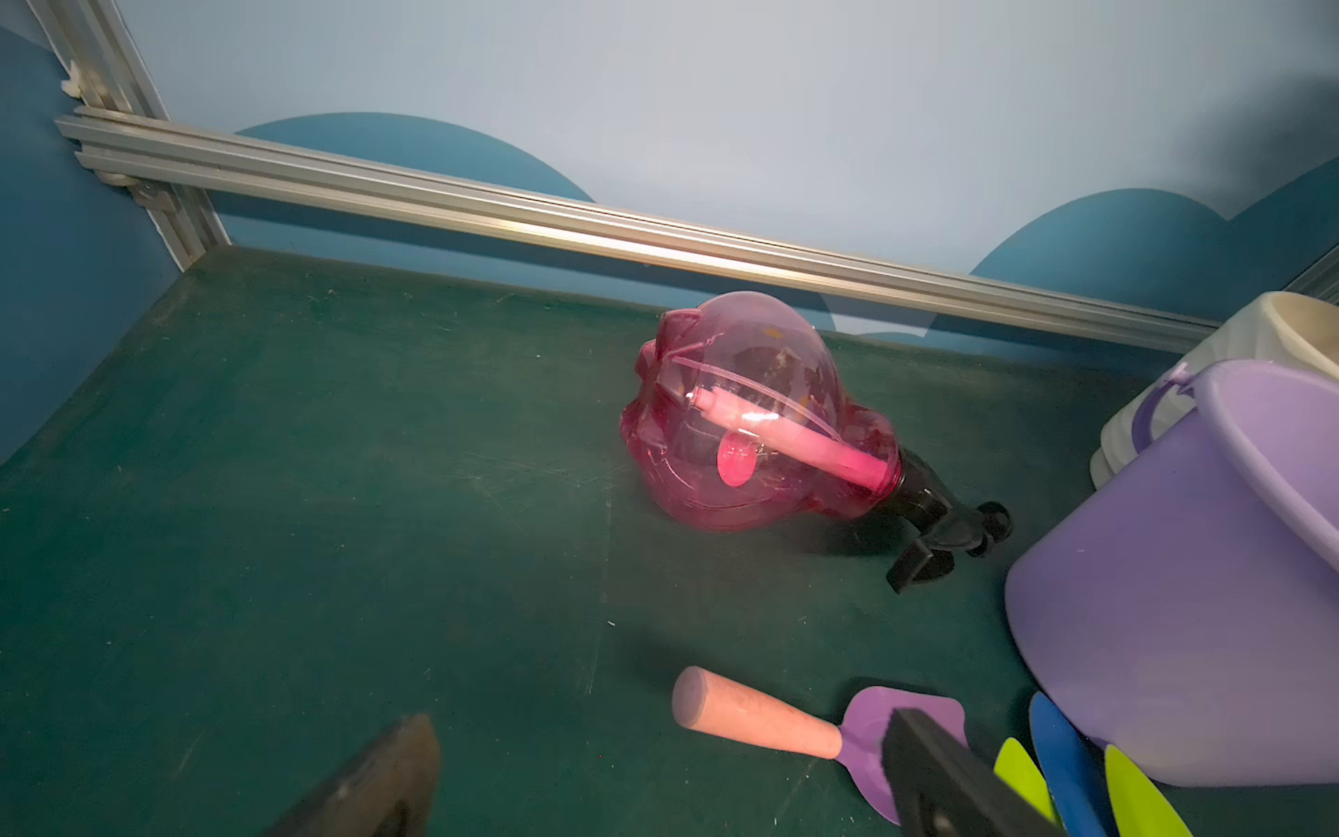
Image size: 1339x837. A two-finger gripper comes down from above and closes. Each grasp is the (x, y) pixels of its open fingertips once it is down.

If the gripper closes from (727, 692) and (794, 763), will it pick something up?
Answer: No

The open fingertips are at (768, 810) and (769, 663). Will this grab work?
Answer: Yes

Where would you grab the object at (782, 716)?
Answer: [[759, 679], [759, 779]]

